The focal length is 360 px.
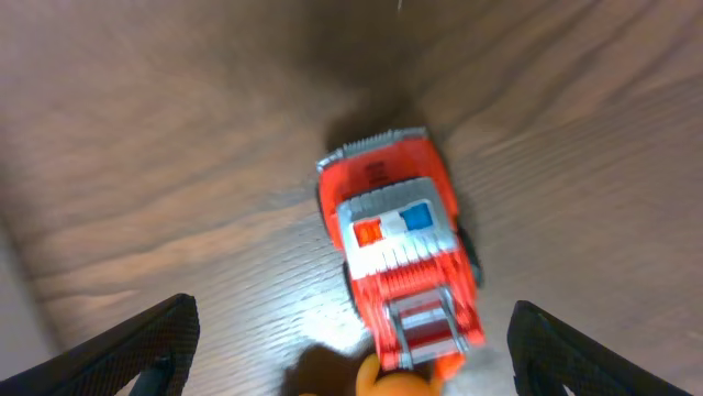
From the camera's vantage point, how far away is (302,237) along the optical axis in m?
0.20

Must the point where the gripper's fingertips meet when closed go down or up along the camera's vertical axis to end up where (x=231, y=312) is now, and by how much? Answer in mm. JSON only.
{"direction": "down", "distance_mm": 34}

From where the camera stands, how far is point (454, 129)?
7.44 inches

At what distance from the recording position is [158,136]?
0.20m

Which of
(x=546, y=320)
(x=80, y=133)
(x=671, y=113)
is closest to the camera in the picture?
(x=546, y=320)

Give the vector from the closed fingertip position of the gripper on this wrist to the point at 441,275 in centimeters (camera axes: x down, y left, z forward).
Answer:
(-0.5, -3.5, 3.9)

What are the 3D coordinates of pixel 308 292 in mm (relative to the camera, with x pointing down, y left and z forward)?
(55, 23, 206)

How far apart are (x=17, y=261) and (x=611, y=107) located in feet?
1.15

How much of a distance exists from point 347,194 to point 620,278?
0.16m

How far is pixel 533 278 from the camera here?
0.645ft

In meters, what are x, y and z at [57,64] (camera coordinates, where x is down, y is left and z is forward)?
(-0.074, 0.164, 0.199)

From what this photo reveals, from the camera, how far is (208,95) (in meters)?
0.20

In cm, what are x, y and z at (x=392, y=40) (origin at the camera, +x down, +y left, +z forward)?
(-8.1, -2.3, 18.5)

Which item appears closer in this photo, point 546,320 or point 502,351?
point 546,320

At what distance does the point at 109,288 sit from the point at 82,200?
5.5cm

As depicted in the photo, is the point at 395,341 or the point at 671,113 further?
the point at 671,113

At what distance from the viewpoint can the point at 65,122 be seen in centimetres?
20.3

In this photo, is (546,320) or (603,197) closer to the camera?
(546,320)

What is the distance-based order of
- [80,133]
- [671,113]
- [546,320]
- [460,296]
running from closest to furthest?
[546,320]
[460,296]
[671,113]
[80,133]

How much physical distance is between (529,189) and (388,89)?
0.09 meters

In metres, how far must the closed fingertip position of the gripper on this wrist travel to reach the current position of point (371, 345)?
0.13

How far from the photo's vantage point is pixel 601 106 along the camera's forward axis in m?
0.18

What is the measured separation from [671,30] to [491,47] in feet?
0.29

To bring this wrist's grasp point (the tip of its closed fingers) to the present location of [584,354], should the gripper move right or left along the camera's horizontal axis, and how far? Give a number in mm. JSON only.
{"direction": "right", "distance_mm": 44}

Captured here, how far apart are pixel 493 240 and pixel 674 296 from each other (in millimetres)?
103

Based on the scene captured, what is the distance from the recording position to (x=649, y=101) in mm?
181

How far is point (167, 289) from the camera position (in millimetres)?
212
